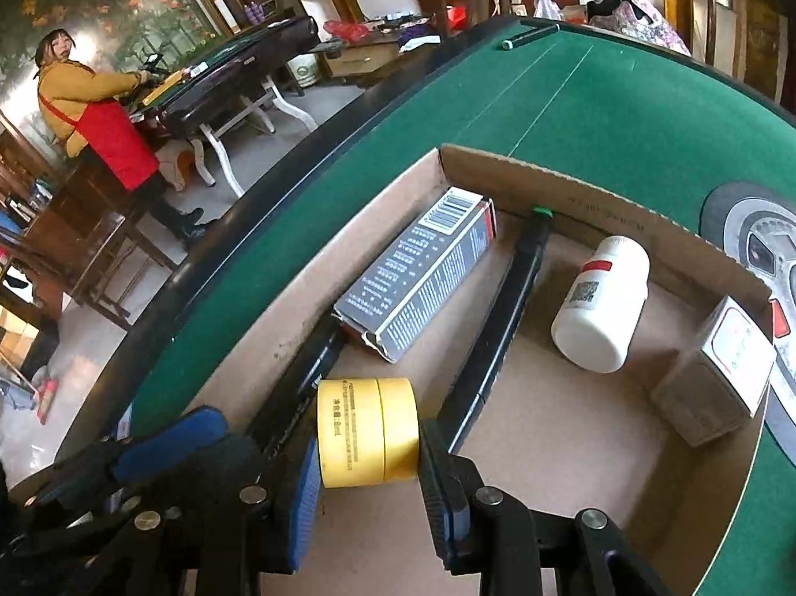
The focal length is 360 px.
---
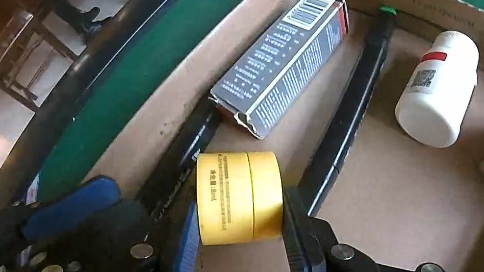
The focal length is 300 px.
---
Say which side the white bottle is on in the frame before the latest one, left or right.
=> Right.
